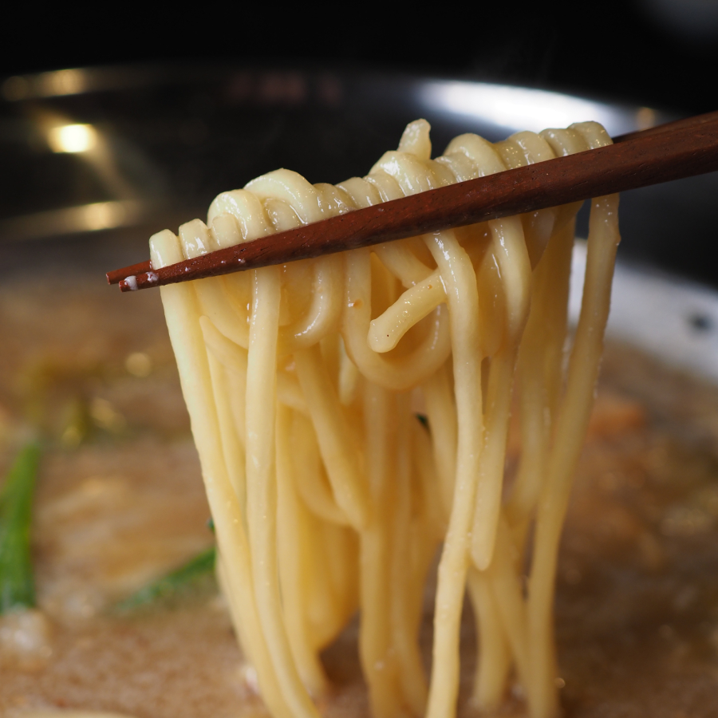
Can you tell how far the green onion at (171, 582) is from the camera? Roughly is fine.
about 284 mm

